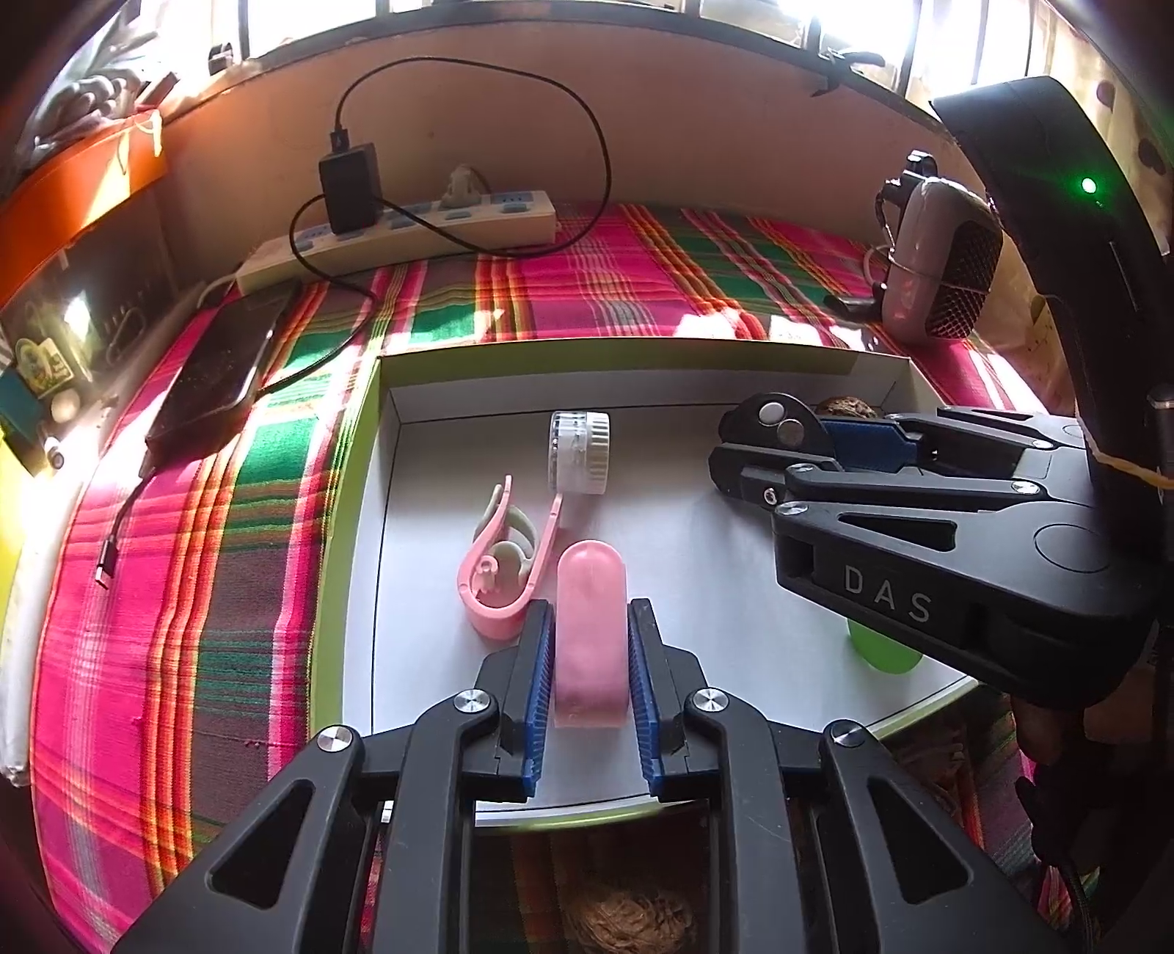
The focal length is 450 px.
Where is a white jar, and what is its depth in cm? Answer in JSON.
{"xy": [580, 452], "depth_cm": 13.7}
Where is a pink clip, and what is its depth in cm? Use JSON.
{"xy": [500, 566], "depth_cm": 12.4}
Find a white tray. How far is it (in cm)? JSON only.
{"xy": [734, 536], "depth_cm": 15.0}
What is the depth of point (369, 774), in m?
0.06
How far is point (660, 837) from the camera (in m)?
0.09
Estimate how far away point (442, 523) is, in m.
0.15
